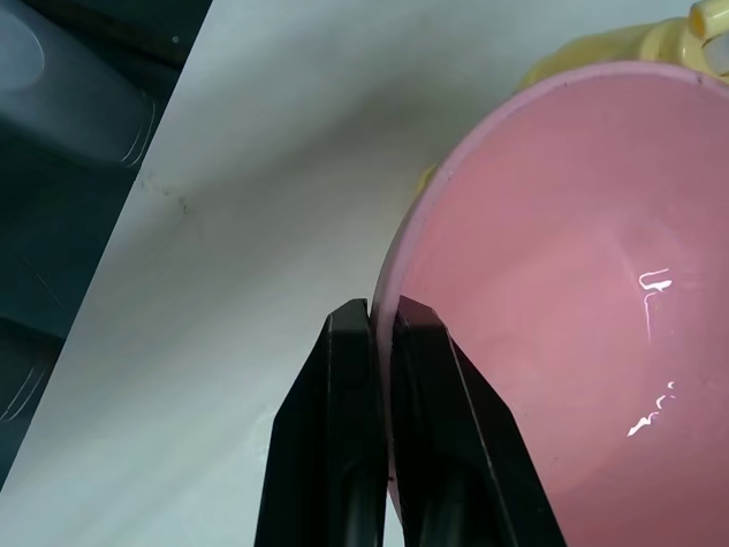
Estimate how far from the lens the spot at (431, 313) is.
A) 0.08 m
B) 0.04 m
A
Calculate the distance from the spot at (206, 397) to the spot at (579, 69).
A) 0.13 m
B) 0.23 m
B
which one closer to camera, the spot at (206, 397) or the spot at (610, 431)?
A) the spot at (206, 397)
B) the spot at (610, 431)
B
